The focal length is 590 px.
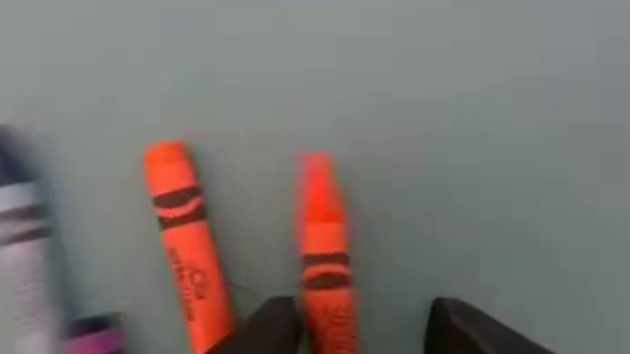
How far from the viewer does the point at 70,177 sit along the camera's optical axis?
5.32 inches

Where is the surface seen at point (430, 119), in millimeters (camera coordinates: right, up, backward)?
(24, 12, -127)

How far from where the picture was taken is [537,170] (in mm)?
124

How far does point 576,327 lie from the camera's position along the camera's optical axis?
0.391 feet

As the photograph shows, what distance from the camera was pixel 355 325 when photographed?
11.8cm

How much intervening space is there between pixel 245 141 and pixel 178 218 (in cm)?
2.4

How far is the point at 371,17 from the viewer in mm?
131

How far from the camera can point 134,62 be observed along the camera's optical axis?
0.14m

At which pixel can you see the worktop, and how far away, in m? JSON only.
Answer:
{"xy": [596, 92], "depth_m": 0.124}

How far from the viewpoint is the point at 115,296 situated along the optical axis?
5.13 inches

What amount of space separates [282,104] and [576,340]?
7.9 centimetres

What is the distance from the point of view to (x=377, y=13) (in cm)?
13.1

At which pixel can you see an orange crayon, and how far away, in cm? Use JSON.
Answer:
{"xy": [333, 345], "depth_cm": 11.1}

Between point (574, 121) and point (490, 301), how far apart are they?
0.04 meters

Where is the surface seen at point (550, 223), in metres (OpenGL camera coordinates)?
(0.049, -0.010, -0.122)
